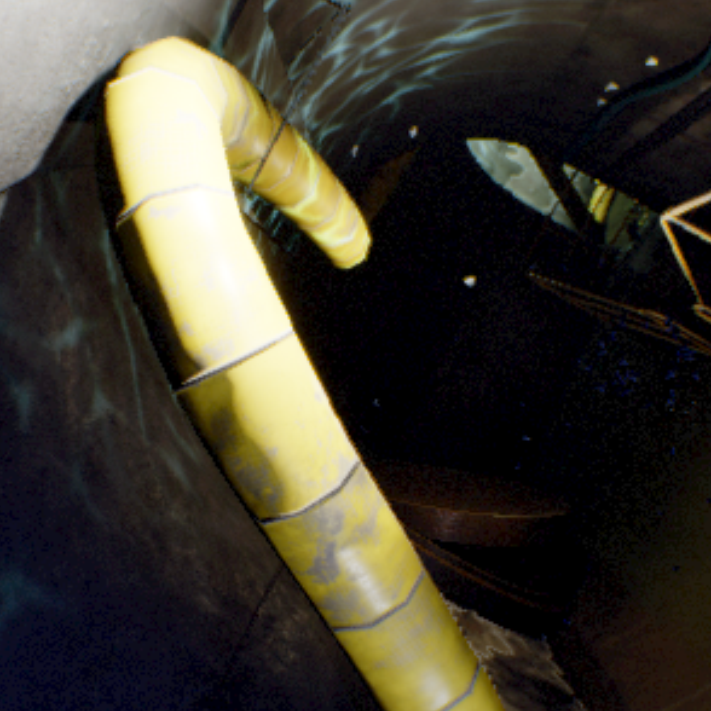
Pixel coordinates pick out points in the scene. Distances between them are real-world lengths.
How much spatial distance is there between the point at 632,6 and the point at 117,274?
14.4 feet

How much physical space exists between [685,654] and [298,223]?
4.28m

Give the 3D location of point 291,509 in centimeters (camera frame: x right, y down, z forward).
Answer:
(-21, 49, 237)

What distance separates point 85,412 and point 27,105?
4.66 ft

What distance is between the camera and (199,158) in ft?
7.93

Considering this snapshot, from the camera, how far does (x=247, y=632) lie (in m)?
3.77

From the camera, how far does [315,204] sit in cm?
520

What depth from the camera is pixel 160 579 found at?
3.52 m

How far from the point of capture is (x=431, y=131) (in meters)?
9.77

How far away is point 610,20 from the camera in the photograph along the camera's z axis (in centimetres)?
642

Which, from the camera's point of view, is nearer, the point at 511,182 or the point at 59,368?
the point at 59,368

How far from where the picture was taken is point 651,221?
1150 cm

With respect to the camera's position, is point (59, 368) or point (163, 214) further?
point (59, 368)

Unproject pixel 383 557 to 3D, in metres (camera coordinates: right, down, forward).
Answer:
(0.08, 0.68, 2.51)

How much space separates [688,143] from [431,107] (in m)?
2.54

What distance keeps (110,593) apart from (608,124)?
7.16 meters

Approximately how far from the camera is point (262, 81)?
4.68 meters

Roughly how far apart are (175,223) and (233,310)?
12.1 inches

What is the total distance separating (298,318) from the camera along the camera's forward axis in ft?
37.0

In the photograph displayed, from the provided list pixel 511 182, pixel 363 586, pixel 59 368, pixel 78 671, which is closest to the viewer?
pixel 363 586

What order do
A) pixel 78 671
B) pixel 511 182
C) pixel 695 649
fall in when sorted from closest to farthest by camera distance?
pixel 78 671, pixel 695 649, pixel 511 182

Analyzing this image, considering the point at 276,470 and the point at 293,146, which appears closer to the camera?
the point at 276,470

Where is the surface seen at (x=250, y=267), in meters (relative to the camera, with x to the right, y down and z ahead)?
(-0.33, -0.25, 2.37)
